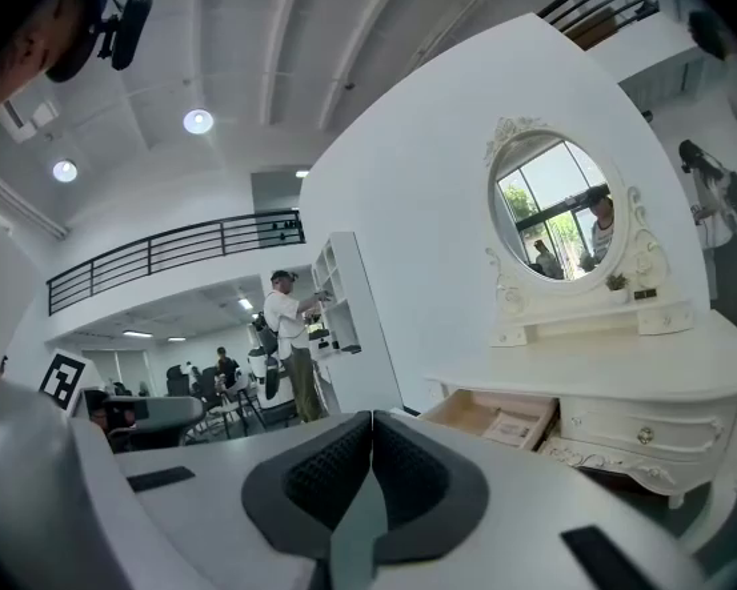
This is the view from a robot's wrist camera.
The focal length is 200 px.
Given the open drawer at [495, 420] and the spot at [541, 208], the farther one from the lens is the spot at [541, 208].
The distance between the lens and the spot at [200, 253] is 3.02m.
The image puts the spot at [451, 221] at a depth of 0.96m.
